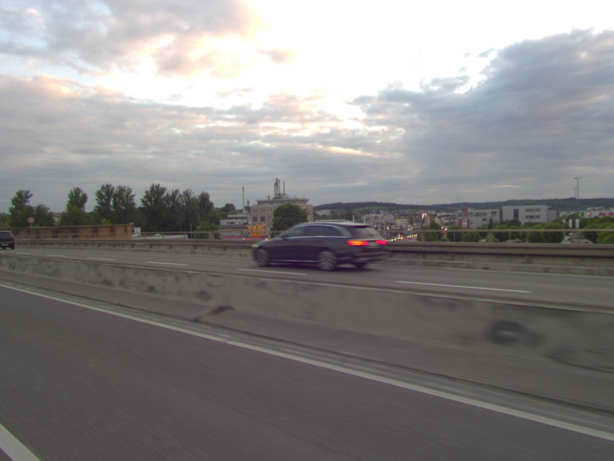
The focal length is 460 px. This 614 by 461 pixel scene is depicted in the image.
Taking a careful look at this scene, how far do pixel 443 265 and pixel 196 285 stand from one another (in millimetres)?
8852

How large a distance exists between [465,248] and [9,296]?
41.4 ft

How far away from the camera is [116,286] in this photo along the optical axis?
10794 millimetres

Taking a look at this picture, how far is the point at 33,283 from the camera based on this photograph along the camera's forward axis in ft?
42.7

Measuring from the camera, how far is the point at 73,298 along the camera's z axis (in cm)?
1028

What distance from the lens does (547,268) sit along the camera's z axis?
12.7 metres

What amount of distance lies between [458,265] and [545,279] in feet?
11.8

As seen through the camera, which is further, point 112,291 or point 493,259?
point 493,259

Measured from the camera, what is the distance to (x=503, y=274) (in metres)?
12.2

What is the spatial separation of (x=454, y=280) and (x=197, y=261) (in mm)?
11951

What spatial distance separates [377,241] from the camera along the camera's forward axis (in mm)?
12592

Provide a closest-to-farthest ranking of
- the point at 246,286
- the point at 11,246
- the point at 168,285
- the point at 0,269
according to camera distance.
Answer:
the point at 246,286 → the point at 168,285 → the point at 0,269 → the point at 11,246

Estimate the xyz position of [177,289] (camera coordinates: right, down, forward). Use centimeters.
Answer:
(-255, 112, 914)

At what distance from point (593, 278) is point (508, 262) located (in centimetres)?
275

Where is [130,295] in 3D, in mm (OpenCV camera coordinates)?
(-3749, 1347, 9886)

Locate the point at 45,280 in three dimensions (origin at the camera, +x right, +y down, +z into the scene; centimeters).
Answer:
(-747, 140, 1332)

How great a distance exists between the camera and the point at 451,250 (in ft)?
48.9

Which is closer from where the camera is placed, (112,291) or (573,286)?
(573,286)

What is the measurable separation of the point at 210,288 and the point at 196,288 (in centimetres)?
50

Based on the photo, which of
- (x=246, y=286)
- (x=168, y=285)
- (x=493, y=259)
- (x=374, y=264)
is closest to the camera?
(x=246, y=286)

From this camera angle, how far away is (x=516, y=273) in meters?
12.5

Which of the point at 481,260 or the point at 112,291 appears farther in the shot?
the point at 481,260

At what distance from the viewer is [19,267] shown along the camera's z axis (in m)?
15.7
